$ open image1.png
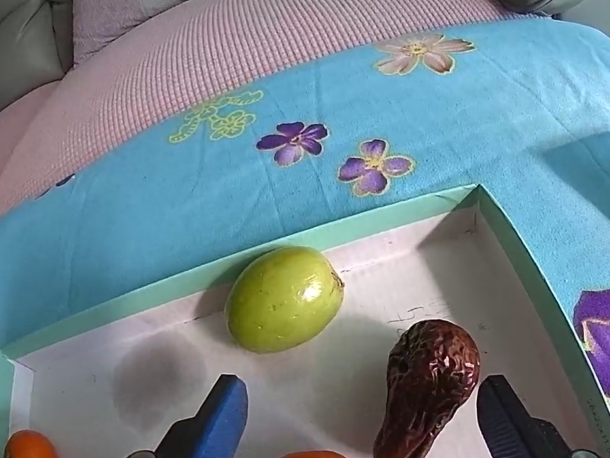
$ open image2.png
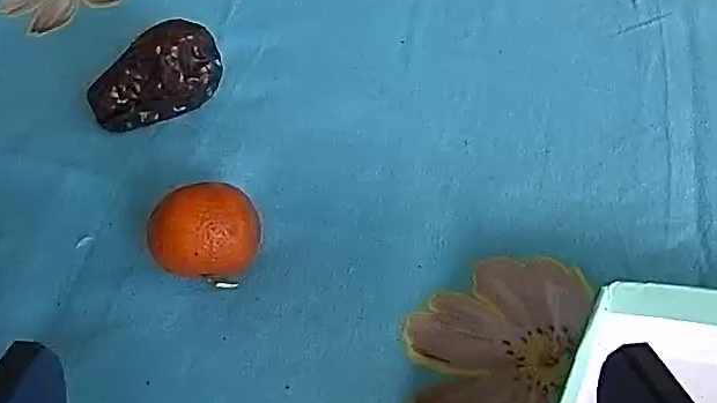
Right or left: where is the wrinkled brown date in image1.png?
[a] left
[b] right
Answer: [b] right
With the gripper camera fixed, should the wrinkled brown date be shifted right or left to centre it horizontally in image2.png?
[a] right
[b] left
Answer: [a] right
